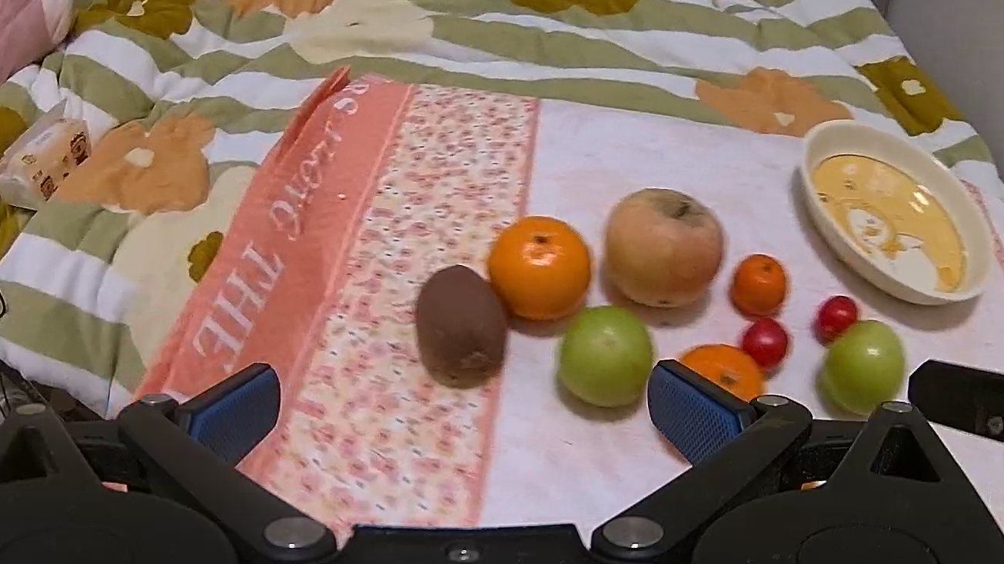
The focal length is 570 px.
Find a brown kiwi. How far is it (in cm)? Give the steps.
Location: (461, 336)
Edge pixels: (454, 266), (470, 388)
Span in the image = √((470 − 454)² + (388 − 266)²) = 123 px
Real span ≈ 6.8 cm
Distance from the camera = focal length × real span / span in the image = 570 × 6.8 / 123 = 31.5 cm
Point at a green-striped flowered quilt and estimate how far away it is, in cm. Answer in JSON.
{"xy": [475, 12], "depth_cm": 93.9}
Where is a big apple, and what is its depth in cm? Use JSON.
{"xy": [663, 237], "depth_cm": 29.6}
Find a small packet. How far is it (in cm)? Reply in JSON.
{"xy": [44, 158], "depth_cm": 61.2}
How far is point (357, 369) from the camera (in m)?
0.309
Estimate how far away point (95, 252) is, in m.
0.599
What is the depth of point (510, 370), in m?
0.309
